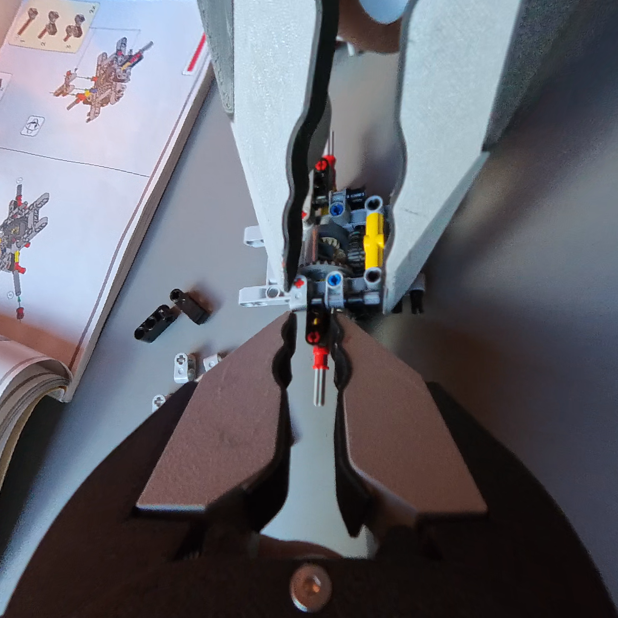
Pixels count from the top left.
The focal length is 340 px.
How far off is the small black link at [315, 324] from whoever took this picture?
a. 14.4 centimetres
b. 9.5 centimetres
=> a
How far is the red-collared metal axle at [319, 364] from where the picture was taken?
a. 20.6 centimetres
b. 14.4 centimetres
=> b
how far away is the spot at [9, 334] from the camera in this shot
a. 21.0 centimetres
b. 7.5 centimetres
c. 12.5 centimetres
=> a
Which would the camera see as farther away: the spot at [14, 564] or the grey worktop at [570, 337]?
a. the spot at [14, 564]
b. the grey worktop at [570, 337]
=> a
Please give distance of the small black link at [315, 324] from the open white instruction booklet at [38, 204].
a. 6.6 centimetres
b. 9.8 centimetres
c. 21.4 centimetres
d. 14.5 centimetres
=> c
Find the distance between the open white instruction booklet at [38, 204] and the camera.
a. 23.7 centimetres
b. 45.1 centimetres
=> a
Is the spot at [282, 479] farther from the camera than the spot at [538, 442]?
a. Yes
b. No
=> b
quick q: the spot at [45, 154] farther from cam than the spot at [353, 556]?
a. No
b. Yes
=> b
